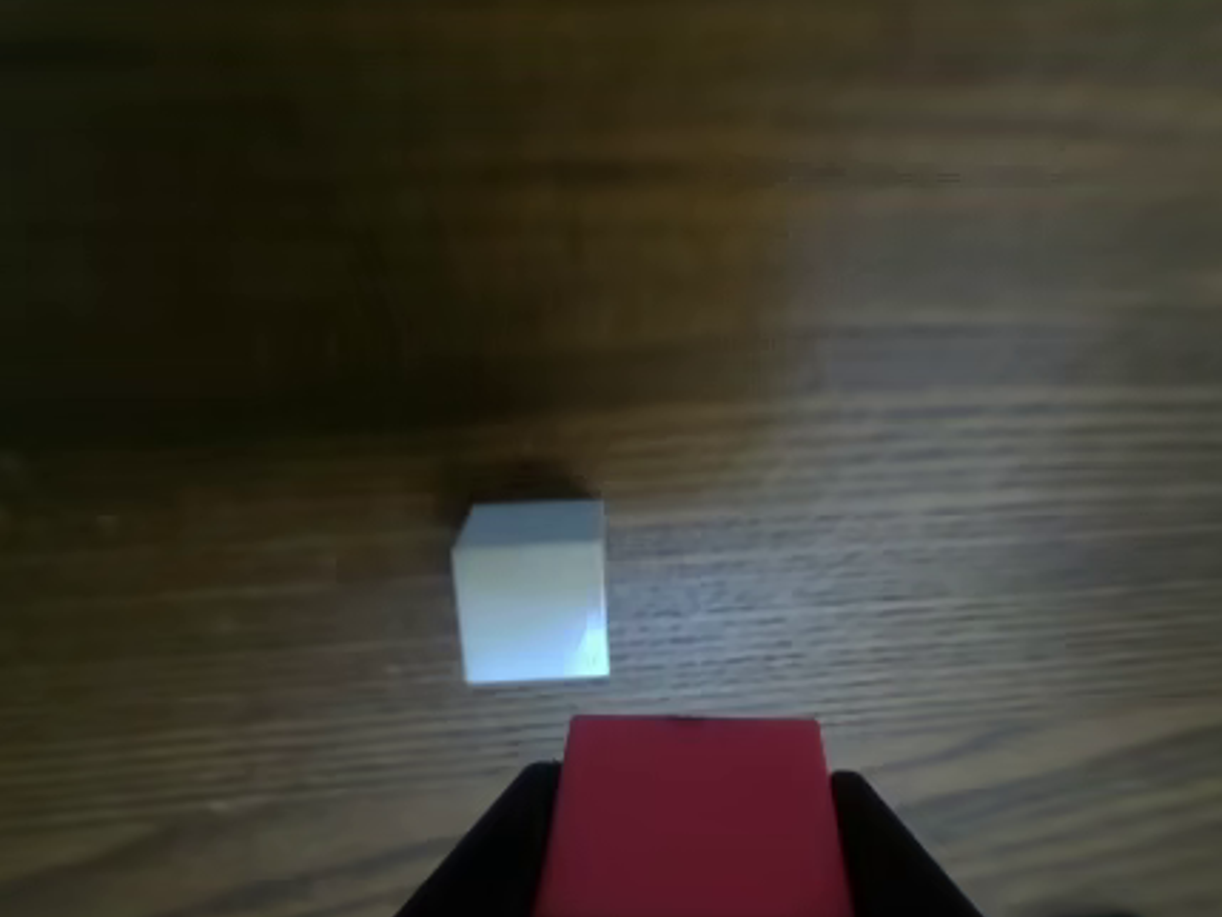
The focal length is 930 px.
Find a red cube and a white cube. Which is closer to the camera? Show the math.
Red cube: pixel (696, 867), depth ≈ 7.6 cm
White cube: pixel (534, 593), depth ≈ 15.9 cm
Comparison: 7.6 < 15.9
Answer: red cube
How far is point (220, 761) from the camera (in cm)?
19.0
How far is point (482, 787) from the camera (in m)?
0.20
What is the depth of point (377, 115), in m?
0.16
